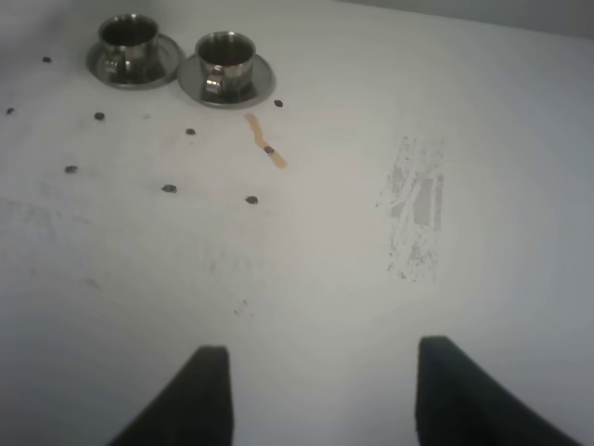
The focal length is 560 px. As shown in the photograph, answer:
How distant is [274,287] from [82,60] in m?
0.341

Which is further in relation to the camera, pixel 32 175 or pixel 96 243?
pixel 32 175

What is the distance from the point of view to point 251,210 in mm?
484

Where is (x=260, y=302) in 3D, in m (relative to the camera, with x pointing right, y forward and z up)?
(-0.029, 0.428, -0.059)

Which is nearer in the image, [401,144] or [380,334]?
[380,334]

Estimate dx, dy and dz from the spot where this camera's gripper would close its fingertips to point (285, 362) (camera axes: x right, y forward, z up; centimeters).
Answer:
(-1.2, 27.8, -6.8)

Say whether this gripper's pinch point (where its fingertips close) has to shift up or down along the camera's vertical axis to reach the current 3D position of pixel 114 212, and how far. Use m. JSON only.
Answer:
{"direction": "up", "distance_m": 0.039}

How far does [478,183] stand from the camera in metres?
0.524

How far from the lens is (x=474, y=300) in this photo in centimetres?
44.3

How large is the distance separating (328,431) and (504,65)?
0.468 meters

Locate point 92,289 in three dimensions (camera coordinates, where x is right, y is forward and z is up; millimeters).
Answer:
(-154, 425, -49)

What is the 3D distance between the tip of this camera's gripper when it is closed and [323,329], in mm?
302

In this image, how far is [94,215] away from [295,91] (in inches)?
9.59

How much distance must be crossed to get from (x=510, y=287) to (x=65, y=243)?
354 mm

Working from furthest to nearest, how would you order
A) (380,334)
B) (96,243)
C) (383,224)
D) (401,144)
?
(401,144)
(383,224)
(96,243)
(380,334)

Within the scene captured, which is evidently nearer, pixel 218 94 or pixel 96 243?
pixel 96 243

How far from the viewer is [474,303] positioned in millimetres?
442

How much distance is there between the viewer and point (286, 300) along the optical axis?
1.412 feet

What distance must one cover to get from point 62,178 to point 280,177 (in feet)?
0.618

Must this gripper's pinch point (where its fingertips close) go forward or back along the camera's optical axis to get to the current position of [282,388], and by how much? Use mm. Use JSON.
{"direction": "forward", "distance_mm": 266}

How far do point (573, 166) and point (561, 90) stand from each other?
120 millimetres

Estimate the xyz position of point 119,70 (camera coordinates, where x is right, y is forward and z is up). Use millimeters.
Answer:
(-181, 574, 155)

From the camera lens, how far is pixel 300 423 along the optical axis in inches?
14.68

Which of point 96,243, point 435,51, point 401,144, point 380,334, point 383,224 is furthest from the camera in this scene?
point 435,51

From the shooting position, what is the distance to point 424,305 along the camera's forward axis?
0.437 m

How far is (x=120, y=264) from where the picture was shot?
0.440 m

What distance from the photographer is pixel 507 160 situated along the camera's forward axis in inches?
21.51
